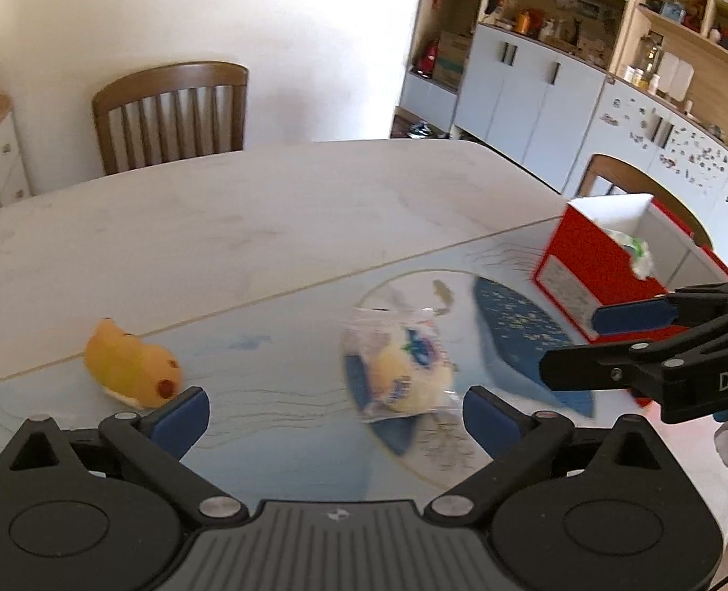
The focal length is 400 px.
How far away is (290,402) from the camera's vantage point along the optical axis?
0.268m

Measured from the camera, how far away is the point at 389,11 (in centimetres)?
106.5

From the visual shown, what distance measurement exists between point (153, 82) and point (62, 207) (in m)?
0.618

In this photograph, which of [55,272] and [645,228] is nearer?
[55,272]

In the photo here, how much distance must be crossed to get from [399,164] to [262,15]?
751 millimetres

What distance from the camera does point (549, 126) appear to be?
1.997 meters

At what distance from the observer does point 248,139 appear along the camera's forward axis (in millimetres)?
1147

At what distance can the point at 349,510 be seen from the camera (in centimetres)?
5.9

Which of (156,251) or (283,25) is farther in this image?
(283,25)

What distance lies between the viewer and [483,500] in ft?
0.201

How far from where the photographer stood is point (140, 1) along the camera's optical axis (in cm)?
67.3

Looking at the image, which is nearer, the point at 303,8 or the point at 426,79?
the point at 303,8

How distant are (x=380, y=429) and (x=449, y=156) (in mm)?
534

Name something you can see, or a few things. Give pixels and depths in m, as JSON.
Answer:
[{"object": "yellow plush toy", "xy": [132, 367], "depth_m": 0.210}, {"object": "red box", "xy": [600, 271], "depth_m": 0.349}]

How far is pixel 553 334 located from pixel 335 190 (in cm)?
31.4

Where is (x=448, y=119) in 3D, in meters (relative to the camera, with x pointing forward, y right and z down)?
(2.659, 0.638, -1.294)

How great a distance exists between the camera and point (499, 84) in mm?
2176

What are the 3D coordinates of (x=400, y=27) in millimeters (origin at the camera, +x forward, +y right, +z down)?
(1131, 140, -927)
